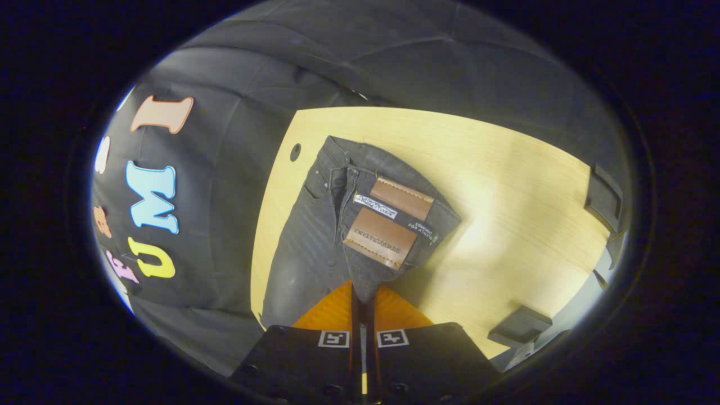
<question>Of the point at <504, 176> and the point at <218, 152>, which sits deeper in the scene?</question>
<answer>It's the point at <218, 152>.</answer>
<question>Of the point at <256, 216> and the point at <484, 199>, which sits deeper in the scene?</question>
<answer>It's the point at <256, 216>.</answer>
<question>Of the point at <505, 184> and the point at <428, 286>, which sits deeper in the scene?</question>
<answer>It's the point at <428, 286>.</answer>
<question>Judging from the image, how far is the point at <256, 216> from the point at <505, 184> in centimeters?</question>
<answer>Straight line: 84.3 centimetres.</answer>
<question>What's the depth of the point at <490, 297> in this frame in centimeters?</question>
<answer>It's 13.4 centimetres away.</answer>
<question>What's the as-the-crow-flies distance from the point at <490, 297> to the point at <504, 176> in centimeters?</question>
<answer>14.9 centimetres or so.</answer>
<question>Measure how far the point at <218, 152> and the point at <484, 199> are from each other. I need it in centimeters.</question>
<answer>The distance is about 76.0 centimetres.</answer>
